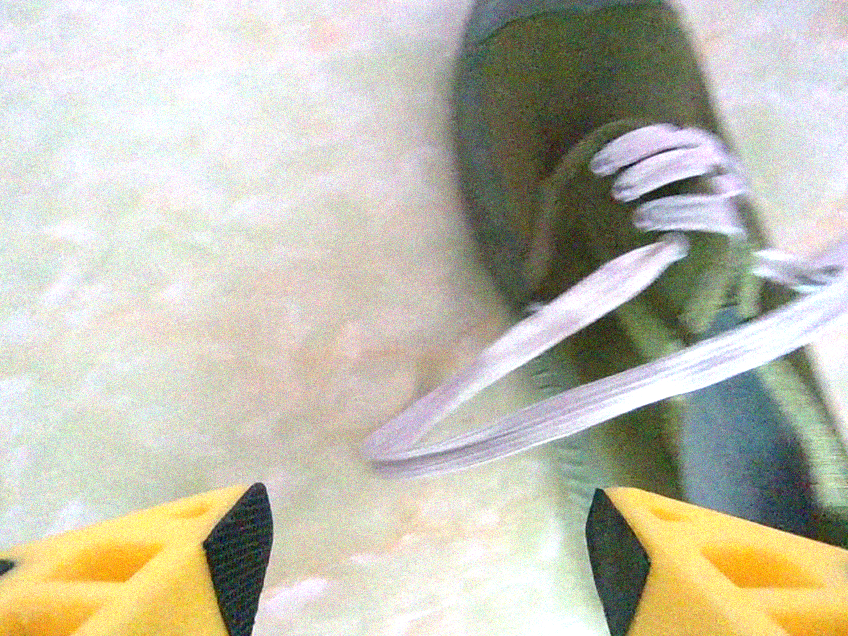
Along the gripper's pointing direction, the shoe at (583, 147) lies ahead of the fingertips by 10 centimetres.
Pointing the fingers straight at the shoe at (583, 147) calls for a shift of 5 centimetres right and 4 centimetres up.
